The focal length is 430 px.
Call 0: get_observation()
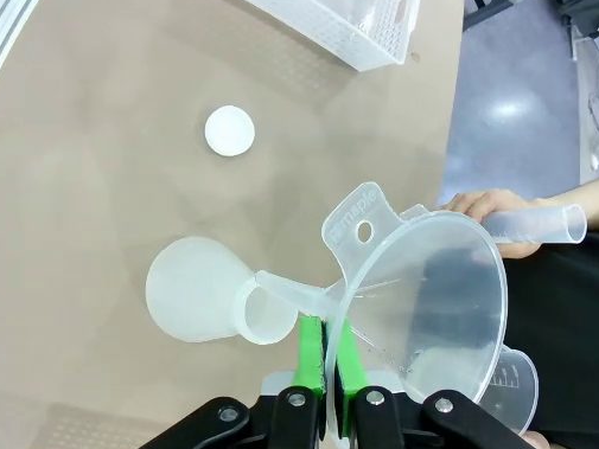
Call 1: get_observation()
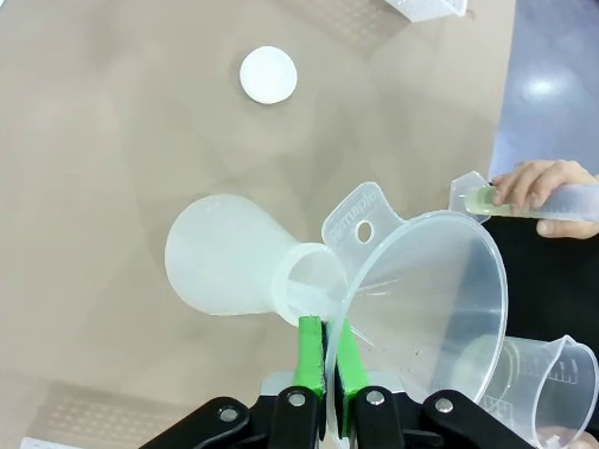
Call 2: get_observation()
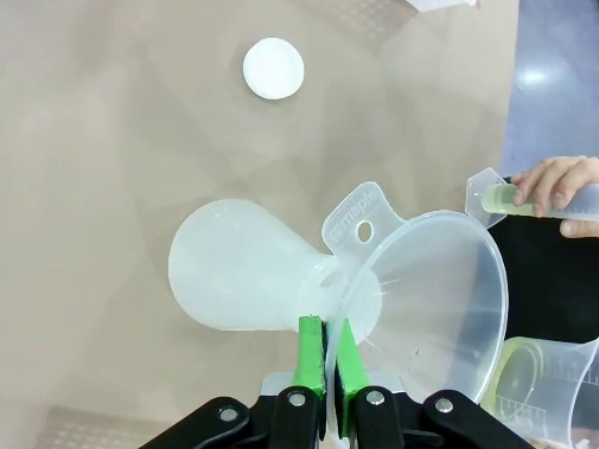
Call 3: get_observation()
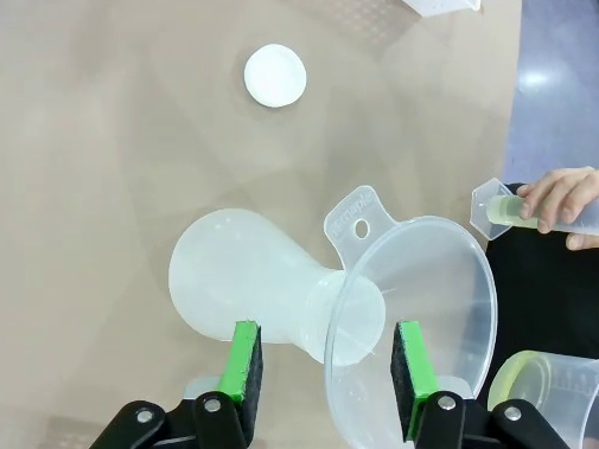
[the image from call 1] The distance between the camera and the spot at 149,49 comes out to 34 centimeters.
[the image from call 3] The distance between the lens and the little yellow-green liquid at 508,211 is 39 centimeters.
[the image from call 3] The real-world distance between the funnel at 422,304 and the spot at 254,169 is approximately 21 centimeters.
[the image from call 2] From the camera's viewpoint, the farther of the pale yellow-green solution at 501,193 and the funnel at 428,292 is the pale yellow-green solution.
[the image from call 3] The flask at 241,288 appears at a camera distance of 33 centimeters.
